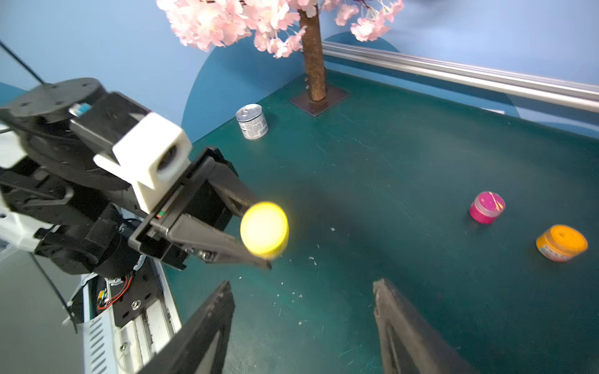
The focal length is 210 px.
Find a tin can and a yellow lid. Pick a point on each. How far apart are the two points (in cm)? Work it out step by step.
Tin can: pixel (250, 116), depth ≈ 56.7 cm
Yellow lid: pixel (265, 226), depth ≈ 14.7 cm
Difference in the image plane ≈ 21.2 cm
Depth difference = 56.7 - 14.7 = 42.0 cm
Distance = √(difference in the image plane² + depth difference²) = √(21.2² + 42.0²) = 47.0 cm
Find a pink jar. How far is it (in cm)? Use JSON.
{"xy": [487, 207], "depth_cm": 31.7}
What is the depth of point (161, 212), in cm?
16.9
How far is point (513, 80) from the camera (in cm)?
43.6
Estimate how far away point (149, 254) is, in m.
0.17
